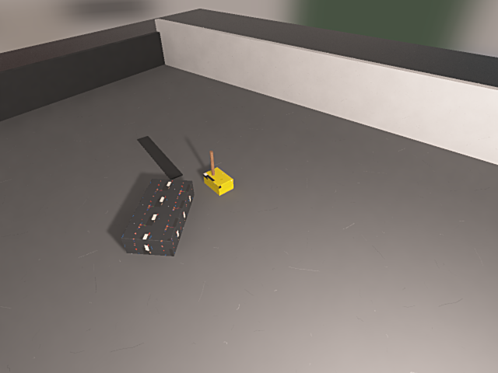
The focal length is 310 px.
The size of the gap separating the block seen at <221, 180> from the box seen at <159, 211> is 4.4 cm.
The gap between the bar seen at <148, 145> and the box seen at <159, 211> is 5.1 cm.
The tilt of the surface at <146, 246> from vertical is 0 degrees.
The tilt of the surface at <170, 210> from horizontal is 0 degrees.
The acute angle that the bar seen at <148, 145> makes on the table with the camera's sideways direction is 55 degrees.
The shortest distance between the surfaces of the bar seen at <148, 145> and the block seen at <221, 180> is 6.4 cm.
